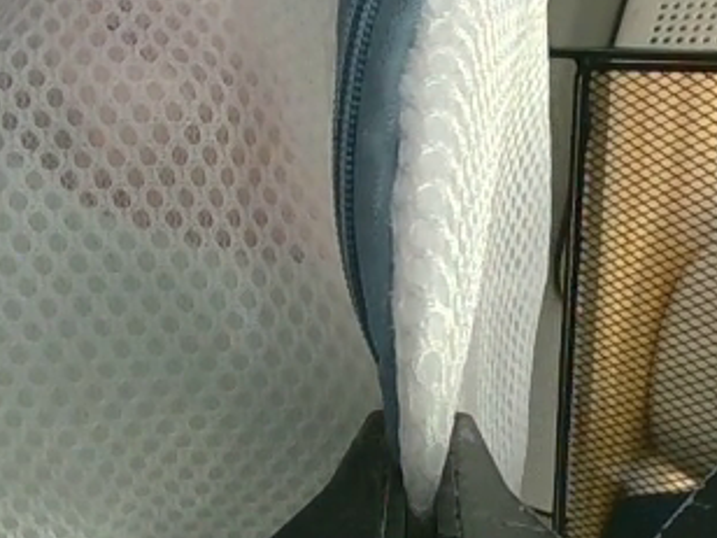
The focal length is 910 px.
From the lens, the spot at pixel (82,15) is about 137 mm away.
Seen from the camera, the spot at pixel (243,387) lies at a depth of 141 mm.
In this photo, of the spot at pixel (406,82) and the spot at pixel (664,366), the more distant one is the spot at pixel (664,366).
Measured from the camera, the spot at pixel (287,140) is 129 mm away.
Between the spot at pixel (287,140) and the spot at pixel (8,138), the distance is 43 mm.
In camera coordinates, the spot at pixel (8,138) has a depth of 139 mm.
